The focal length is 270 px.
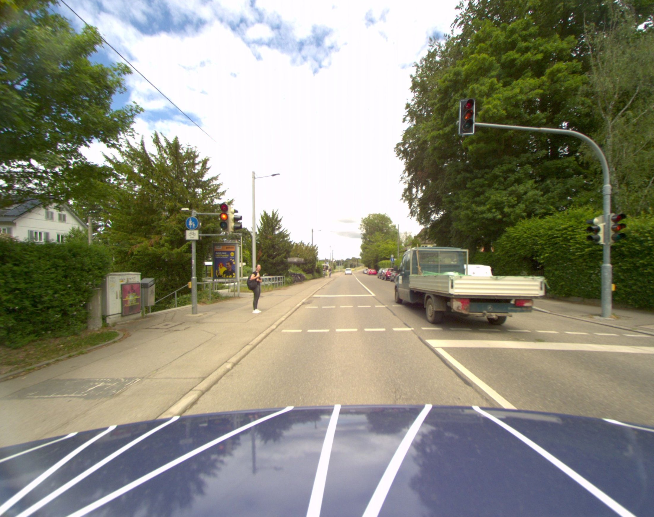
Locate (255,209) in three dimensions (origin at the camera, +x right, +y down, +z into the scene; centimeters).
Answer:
(-553, -373, 2140)

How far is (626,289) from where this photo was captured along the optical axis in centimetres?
863

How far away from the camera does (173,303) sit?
466 inches

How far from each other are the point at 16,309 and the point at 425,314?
398 inches

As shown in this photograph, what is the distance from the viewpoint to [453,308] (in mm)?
5677

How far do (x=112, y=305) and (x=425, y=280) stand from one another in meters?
8.76

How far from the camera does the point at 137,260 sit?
450 inches

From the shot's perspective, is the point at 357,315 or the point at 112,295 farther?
the point at 357,315

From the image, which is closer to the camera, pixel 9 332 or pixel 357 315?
pixel 9 332

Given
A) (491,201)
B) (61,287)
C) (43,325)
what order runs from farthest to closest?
(491,201)
(61,287)
(43,325)

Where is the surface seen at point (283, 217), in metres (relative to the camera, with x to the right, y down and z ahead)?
(-4.04, -3.87, 26.02)

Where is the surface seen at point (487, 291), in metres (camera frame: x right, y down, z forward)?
(2.82, 0.58, 4.56)

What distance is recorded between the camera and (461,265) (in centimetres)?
805

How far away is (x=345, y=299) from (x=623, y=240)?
34.0 feet

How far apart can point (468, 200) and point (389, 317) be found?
1119 cm

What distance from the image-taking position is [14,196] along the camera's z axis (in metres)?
5.71

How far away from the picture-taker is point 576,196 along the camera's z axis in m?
13.9

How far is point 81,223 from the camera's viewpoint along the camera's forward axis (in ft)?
132

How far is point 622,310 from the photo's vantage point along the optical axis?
8.90m

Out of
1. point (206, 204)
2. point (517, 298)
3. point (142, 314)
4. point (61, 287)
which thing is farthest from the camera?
point (206, 204)

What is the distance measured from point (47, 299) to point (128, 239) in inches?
260

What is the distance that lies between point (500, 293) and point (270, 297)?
12.3 meters

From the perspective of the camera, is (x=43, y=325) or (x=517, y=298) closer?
(x=517, y=298)
